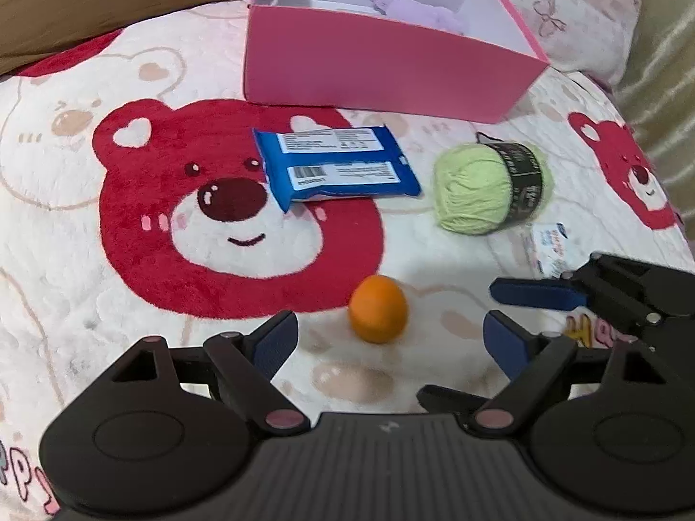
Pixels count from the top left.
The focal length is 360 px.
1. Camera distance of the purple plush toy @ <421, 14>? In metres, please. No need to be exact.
0.39 m
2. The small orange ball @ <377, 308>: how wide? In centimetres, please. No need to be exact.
4 cm
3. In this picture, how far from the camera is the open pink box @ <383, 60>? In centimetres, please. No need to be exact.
28 cm
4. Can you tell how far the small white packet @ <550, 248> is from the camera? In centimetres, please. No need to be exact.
31 cm
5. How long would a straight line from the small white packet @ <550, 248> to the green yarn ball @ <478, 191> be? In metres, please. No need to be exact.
0.11 m
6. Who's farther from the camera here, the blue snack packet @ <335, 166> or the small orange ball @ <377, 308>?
The blue snack packet
